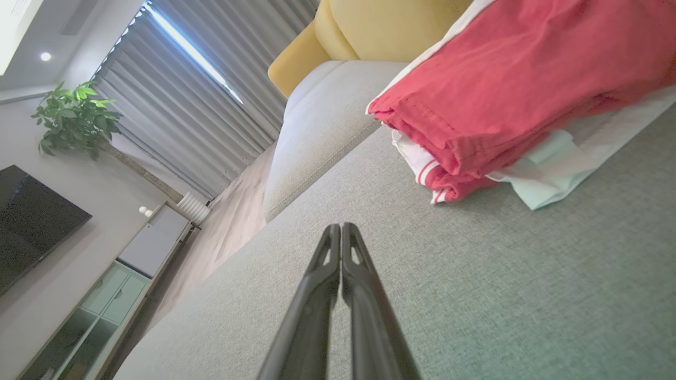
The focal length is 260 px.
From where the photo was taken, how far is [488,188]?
183 mm

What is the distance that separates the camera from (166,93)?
3.197 m

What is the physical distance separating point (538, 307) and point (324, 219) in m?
0.216

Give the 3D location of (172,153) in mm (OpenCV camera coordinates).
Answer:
(-2279, -798, 3553)

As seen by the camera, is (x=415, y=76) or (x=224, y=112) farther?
(x=224, y=112)

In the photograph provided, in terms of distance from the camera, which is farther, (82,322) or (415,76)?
(82,322)

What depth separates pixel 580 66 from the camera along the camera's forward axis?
0.133 m

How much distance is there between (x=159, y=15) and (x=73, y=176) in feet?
6.480

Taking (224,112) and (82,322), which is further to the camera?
(224,112)

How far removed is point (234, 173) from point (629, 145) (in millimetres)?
4055

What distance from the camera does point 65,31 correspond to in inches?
98.54

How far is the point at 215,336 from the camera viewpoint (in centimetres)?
30.1

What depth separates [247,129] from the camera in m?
3.526

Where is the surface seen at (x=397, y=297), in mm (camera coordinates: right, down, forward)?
(40, 58, 176)

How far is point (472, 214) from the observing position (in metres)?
0.179

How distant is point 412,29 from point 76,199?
3.224m

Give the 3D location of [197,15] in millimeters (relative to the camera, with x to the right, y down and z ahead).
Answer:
(-1589, -2218, 2846)

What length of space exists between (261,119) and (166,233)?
6.054 feet

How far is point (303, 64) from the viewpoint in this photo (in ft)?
8.103

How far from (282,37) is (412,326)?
367.2cm

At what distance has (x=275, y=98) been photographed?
11.077ft

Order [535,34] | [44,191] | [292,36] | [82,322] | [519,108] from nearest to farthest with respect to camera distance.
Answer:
[519,108], [535,34], [82,322], [44,191], [292,36]

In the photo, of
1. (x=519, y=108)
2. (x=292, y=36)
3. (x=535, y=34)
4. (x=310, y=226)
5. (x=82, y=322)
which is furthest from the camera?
(x=292, y=36)
